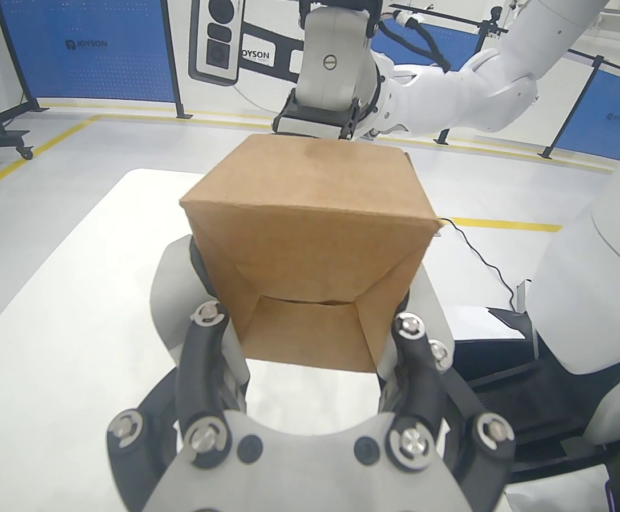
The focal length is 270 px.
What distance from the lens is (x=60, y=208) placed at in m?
1.487

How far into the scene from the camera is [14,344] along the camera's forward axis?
0.982ft

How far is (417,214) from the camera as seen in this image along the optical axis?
7.9 cm

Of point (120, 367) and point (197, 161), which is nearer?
point (120, 367)

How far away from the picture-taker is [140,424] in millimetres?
71

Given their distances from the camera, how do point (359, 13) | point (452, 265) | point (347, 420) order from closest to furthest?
point (359, 13), point (347, 420), point (452, 265)

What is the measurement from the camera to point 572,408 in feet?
1.736

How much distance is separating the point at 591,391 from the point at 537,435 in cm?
16.9

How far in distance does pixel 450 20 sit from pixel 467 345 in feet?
10.321

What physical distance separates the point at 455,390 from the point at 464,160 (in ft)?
10.742

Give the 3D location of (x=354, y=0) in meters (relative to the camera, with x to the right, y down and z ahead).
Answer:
(0.025, -0.145, 0.148)

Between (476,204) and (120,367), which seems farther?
(476,204)

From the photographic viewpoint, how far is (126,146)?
216.9cm

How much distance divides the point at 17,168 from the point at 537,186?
4289 mm

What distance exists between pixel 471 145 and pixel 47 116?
4.594m

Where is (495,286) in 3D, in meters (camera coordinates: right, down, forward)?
(0.992, 0.164, 1.429)

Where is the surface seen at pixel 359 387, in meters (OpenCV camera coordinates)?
(0.059, 0.159, 0.326)

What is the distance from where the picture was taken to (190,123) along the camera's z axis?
107.43 inches

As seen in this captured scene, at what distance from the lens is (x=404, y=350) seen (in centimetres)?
8.5

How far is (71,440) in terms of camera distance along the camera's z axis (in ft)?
0.791

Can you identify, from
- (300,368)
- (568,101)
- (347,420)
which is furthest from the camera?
(568,101)

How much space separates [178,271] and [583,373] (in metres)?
0.517

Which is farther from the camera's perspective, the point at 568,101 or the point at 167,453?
the point at 568,101
